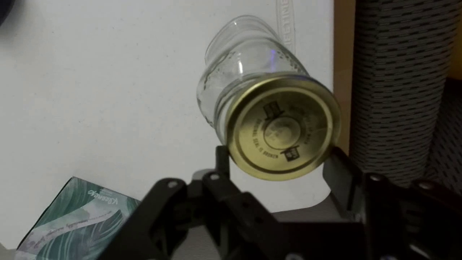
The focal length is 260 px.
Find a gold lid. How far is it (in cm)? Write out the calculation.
Pixel: (283, 116)
Edges: (226, 127), (340, 127)
Size in the image = 340 - 226 = 114 px
Physical size: about 6.4 cm
Depth = focal length * physical size / size in the image = 260 * 6.4 / 114 = 14.6 cm
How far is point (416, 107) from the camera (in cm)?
42.2
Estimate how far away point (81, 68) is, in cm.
32.4
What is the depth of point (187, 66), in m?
0.326
